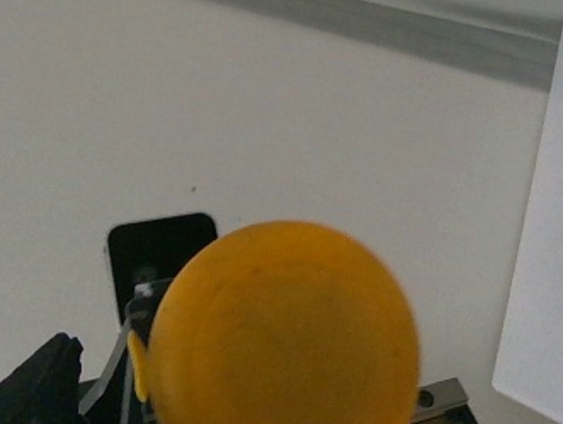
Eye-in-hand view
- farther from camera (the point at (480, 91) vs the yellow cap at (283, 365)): point at (480, 91)
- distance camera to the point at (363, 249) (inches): 4
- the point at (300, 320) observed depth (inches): 3
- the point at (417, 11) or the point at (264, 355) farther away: point at (417, 11)
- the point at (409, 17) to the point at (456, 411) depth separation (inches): 25
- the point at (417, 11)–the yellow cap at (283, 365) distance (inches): 33
